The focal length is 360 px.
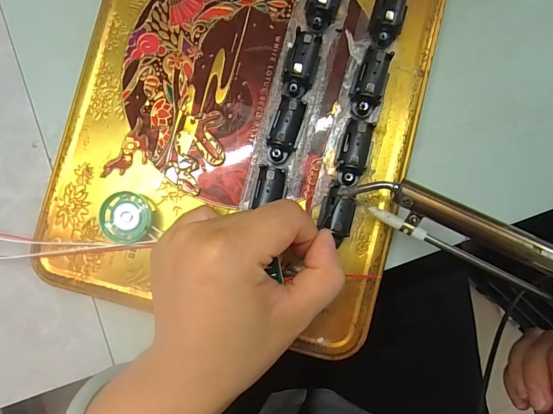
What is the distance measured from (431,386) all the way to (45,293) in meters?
0.370

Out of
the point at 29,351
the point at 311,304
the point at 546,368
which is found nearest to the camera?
the point at 311,304

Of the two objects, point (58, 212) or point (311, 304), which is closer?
point (311, 304)

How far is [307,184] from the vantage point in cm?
19.8

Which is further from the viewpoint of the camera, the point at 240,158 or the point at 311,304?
the point at 240,158

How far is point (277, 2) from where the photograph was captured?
205mm

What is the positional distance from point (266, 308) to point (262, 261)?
0.021 metres

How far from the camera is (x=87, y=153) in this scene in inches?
8.08

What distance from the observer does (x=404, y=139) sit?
199mm

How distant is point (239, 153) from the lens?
20.1 cm

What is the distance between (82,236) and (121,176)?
4.0 cm

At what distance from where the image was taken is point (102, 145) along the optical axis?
205 mm

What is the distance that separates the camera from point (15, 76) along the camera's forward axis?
22.3 cm

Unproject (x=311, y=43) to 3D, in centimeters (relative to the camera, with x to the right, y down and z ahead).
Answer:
(1.9, -8.7, 19.1)

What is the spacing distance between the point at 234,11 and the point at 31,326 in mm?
218

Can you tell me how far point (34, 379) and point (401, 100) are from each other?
0.867 feet

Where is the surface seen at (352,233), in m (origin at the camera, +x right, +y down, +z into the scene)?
(0.042, 0.015, 0.197)

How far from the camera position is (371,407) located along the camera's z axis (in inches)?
16.39

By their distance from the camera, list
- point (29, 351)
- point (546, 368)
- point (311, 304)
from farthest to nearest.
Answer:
point (29, 351)
point (546, 368)
point (311, 304)

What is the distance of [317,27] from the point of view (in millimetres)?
197

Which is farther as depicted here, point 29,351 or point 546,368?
point 29,351

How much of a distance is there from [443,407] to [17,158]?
16.93 inches

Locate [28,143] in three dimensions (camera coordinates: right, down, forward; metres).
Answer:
(-0.152, -0.039, 0.221)
